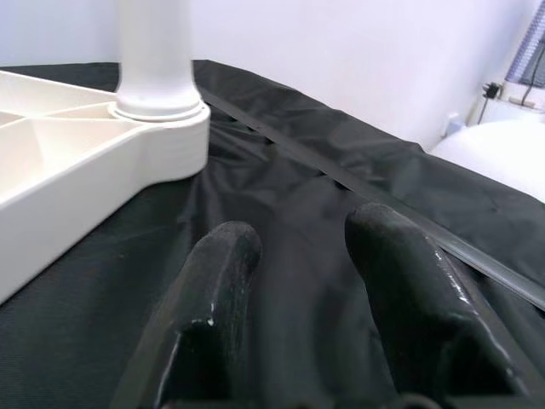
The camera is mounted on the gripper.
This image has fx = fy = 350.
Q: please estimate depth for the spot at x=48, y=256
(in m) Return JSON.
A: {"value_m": 0.152}
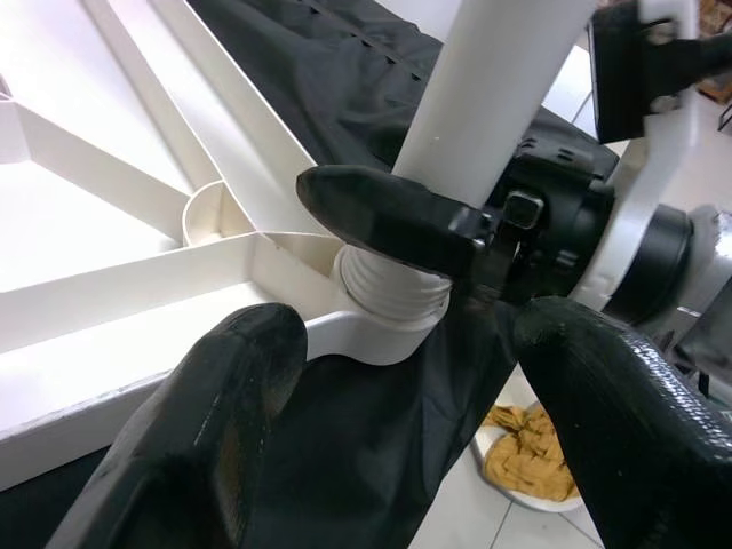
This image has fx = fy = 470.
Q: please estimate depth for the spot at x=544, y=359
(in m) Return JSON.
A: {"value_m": 0.087}
